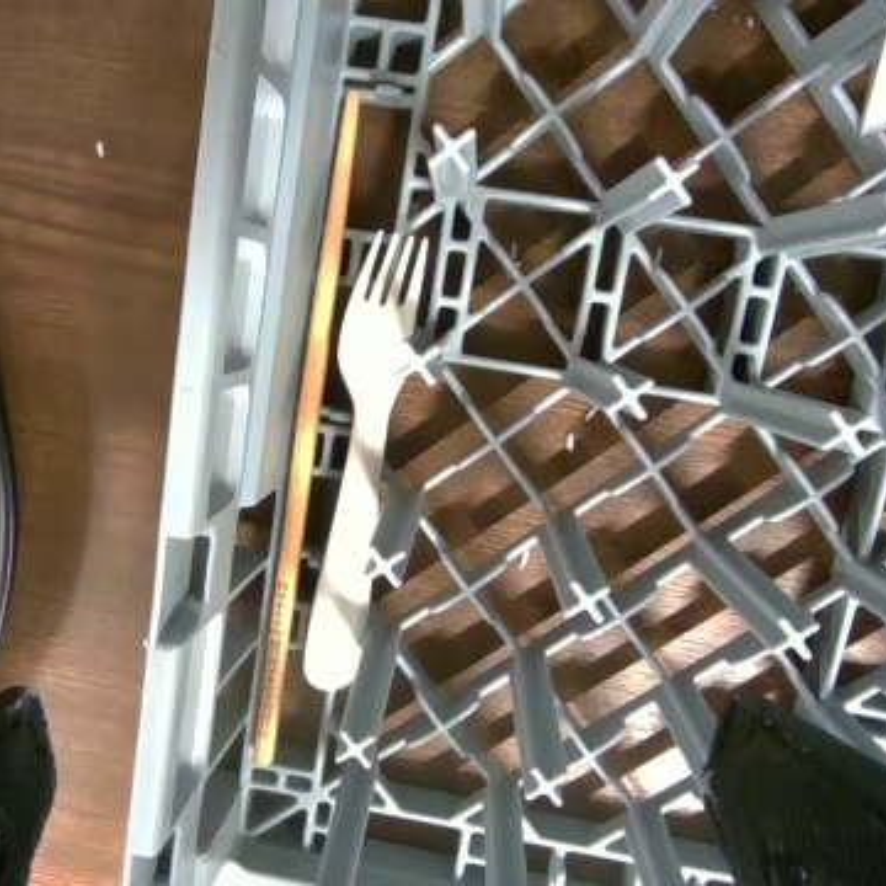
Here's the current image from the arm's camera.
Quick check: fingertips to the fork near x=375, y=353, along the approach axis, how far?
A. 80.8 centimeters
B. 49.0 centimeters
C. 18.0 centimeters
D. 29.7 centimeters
C.
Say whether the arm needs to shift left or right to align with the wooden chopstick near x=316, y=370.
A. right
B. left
B.
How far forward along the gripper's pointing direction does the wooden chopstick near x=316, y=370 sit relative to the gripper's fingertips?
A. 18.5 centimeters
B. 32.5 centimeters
A.
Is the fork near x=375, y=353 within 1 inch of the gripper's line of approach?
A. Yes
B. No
A.
